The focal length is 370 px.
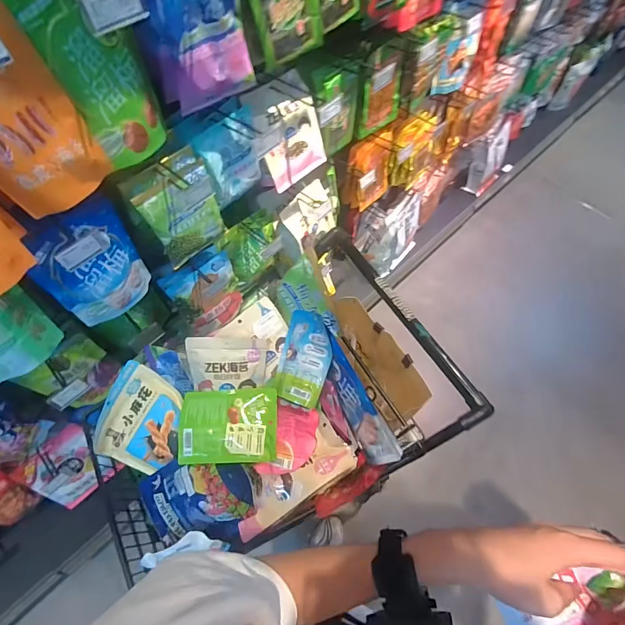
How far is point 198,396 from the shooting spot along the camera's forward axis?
686 millimetres

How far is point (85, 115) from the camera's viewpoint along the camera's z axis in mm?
596

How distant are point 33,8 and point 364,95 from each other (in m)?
0.84

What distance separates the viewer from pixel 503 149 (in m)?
1.96

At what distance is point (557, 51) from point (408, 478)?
226.9cm

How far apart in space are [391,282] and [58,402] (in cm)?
143.3

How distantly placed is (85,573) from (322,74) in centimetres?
180.9

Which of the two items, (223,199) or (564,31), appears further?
(564,31)

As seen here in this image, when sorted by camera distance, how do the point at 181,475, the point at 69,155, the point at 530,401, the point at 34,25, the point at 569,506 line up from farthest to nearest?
1. the point at 530,401
2. the point at 569,506
3. the point at 181,475
4. the point at 69,155
5. the point at 34,25

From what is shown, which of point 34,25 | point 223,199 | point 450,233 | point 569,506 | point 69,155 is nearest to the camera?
point 34,25

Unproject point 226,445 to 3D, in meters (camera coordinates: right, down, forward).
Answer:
(-0.153, 0.236, 0.650)

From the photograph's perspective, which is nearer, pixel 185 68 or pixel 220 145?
pixel 185 68

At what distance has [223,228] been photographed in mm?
944

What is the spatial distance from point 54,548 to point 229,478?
45.73 inches

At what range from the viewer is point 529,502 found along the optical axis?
1351 millimetres

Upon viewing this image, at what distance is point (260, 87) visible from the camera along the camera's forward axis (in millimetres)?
928

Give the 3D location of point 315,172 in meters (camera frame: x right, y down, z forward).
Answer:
(0.010, -0.470, 1.230)

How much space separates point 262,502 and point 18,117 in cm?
71.1

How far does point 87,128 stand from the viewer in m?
0.60

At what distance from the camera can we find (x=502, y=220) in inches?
87.27

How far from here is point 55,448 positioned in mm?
1129

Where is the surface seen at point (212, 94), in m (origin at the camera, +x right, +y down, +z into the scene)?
(-0.192, -0.420, 0.705)

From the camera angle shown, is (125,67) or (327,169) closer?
(125,67)
